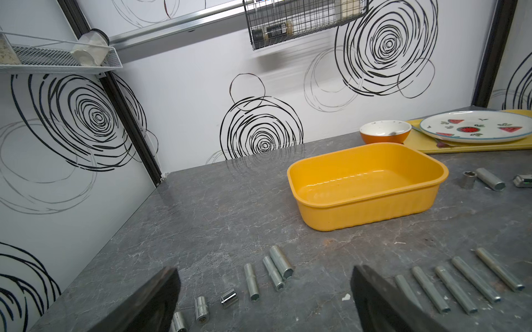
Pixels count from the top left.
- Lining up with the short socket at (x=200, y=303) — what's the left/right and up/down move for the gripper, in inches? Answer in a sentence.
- Translate 3.3 inches to the left and 6.9 inches down.
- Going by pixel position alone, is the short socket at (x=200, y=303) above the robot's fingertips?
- No.
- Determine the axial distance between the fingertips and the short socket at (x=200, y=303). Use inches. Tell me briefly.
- About 3.2 inches.
